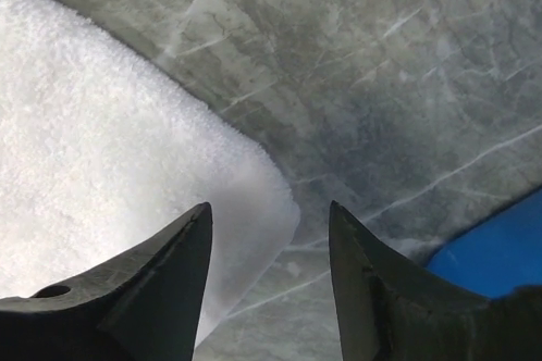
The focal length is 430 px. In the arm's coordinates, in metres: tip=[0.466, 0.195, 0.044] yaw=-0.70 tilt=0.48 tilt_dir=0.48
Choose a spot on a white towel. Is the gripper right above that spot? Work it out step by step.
White towel: at (69, 149)
Going straight down, the gripper lands at: (257, 176)
Gap right in the image ≈ -0.069 m
Gap up in the image ≈ 0.019 m
Image right, in the arm's axes = (cos(yaw), sin(yaw)) = (cos(-0.70), sin(-0.70)) = (0.765, -0.644)
Image up, in the arm's axes = (-sin(yaw), cos(yaw)) = (0.644, 0.765)
Move = gap right * image right + gap up * image up = -0.069 * (0.765, -0.644) + 0.019 * (0.644, 0.765) = (-0.041, 0.059) m
Goal = tip + move = (0.466, 0.195) + (-0.041, 0.059) = (0.425, 0.254) m
Distance to move = sqrt((-0.041)^2 + 0.059^2) = 0.072 m
Lined up (within 0.02 m)? 0.072 >= 0.02, so no
